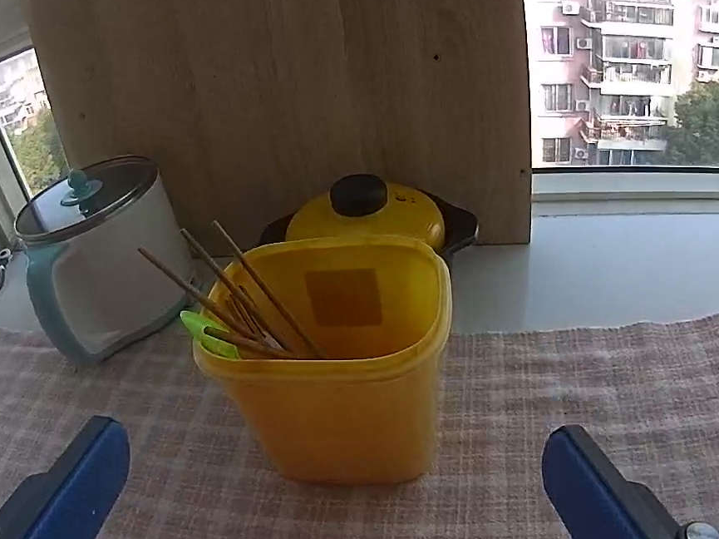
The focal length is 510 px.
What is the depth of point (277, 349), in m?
0.307
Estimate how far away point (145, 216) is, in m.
0.475
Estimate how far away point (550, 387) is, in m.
0.376
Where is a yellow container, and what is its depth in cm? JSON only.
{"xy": [352, 417], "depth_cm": 27.9}
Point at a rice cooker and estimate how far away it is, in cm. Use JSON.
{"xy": [93, 290], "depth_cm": 46.0}
